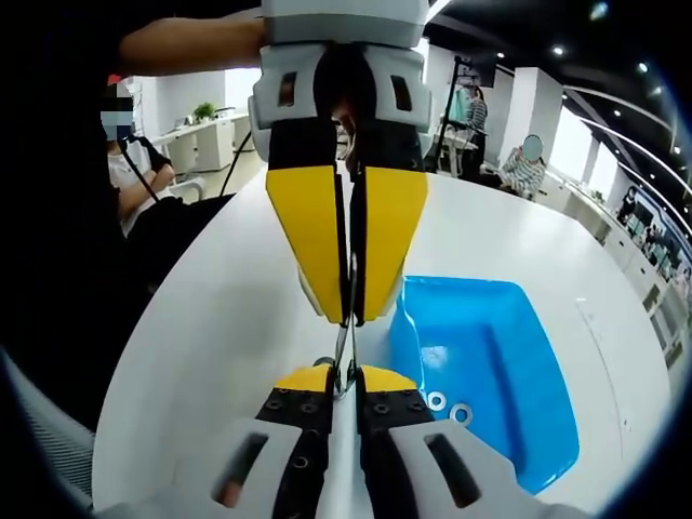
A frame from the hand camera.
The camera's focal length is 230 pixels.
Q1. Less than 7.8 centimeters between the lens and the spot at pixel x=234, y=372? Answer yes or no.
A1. no

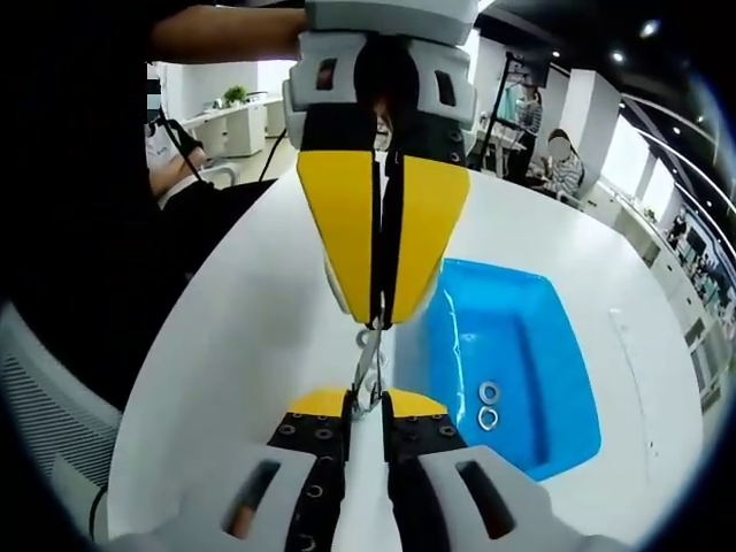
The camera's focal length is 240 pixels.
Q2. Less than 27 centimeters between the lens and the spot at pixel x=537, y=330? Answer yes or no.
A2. yes

